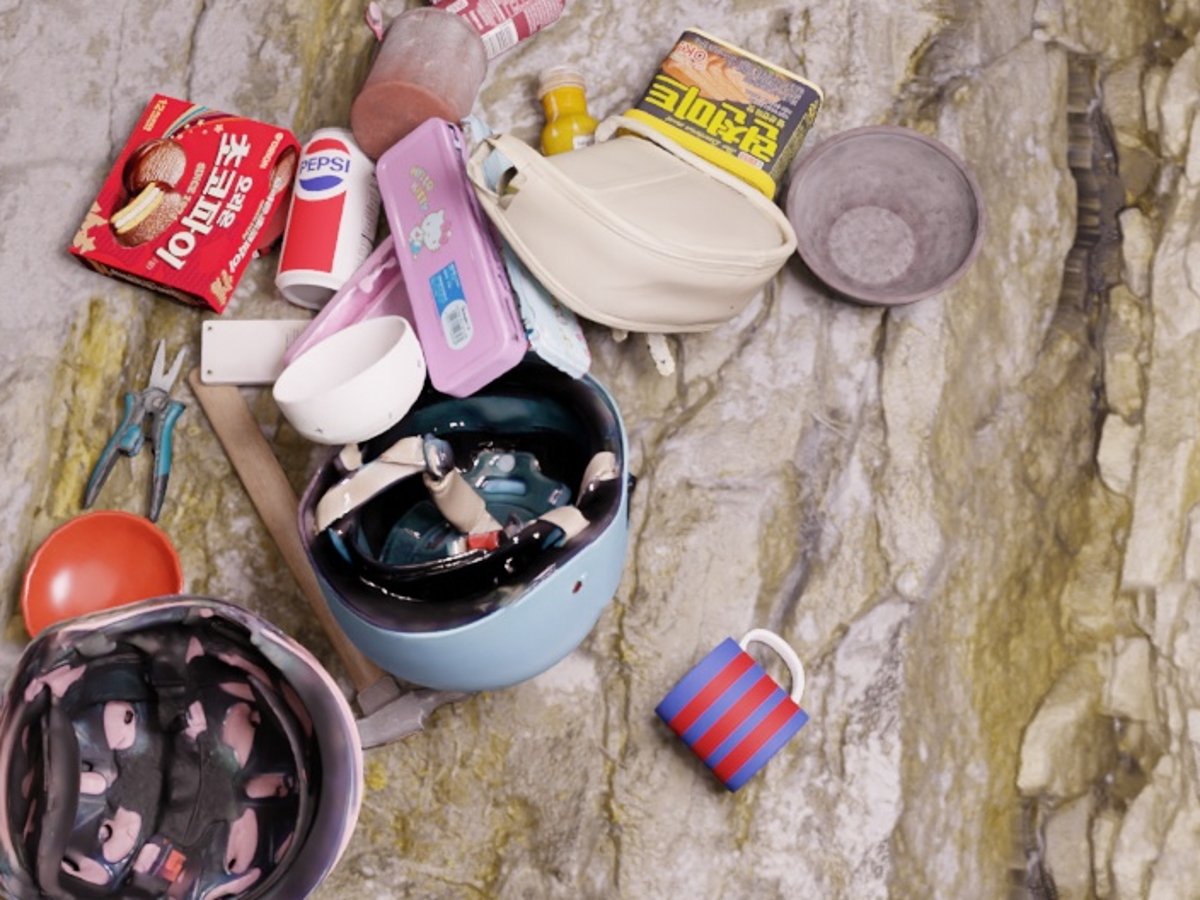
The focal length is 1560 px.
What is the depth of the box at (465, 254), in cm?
113.2
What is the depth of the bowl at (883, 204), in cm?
119.3
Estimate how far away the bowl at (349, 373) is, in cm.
107.6
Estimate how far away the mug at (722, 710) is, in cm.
108.9
